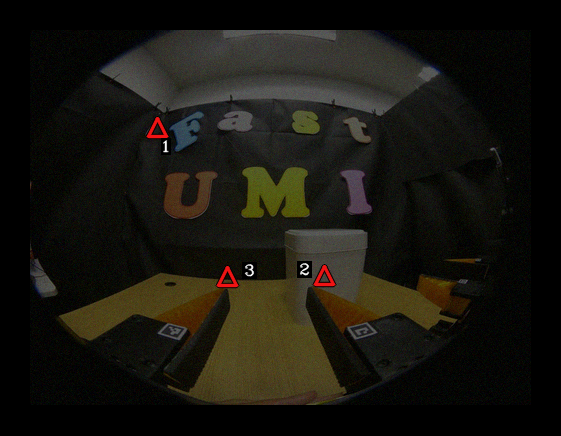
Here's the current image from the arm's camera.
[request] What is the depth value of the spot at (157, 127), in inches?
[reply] ~27.4 inches
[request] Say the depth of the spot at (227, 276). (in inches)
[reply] ~28.0 inches
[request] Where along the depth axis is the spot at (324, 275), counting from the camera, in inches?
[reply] ~12.8 inches
